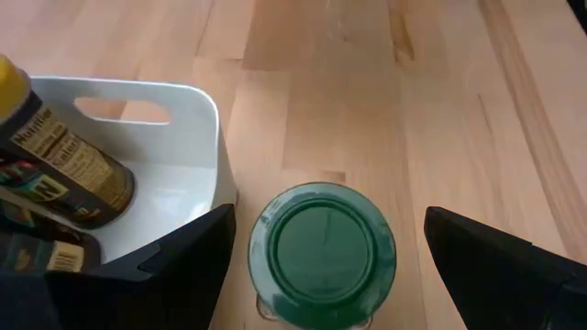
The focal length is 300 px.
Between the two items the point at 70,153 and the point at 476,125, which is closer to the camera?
the point at 70,153

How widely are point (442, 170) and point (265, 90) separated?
0.156m

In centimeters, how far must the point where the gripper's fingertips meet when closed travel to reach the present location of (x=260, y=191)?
11.0

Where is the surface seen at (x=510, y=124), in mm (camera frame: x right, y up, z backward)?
(172, 35, -235)

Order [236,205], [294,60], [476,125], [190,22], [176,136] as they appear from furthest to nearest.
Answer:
[190,22], [294,60], [476,125], [236,205], [176,136]

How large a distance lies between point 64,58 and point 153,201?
0.637 feet

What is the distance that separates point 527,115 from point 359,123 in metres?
0.138

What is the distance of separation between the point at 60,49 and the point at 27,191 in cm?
21.2

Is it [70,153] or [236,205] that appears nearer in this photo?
[70,153]

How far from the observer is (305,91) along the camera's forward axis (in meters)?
0.255

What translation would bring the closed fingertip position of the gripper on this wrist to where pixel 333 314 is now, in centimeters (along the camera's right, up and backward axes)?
(0.0, -2.0, 3.2)

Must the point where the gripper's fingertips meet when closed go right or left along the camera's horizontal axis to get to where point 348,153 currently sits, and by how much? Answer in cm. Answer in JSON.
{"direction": "right", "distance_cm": 3.0}

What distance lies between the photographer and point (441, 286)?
7.13 inches

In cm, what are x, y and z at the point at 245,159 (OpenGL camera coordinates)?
(-3.9, 0.7, -22.6)

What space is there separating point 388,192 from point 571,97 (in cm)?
18.6

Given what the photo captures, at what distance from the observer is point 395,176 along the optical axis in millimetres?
216

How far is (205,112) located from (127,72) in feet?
0.543

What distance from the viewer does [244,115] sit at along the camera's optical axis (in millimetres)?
245

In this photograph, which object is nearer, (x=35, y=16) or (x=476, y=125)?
(x=476, y=125)

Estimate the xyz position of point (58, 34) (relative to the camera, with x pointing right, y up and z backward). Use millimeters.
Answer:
(-242, 136, -299)

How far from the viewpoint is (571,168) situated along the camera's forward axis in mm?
216

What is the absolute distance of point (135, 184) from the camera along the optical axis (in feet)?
0.698

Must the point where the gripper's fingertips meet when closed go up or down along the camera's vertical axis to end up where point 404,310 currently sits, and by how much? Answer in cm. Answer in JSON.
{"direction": "down", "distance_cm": 6.6}

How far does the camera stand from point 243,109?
24.8 cm

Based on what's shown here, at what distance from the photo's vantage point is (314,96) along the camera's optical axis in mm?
252

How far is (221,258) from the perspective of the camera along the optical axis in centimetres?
9.1

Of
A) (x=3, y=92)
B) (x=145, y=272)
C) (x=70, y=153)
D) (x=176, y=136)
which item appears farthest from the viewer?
(x=176, y=136)
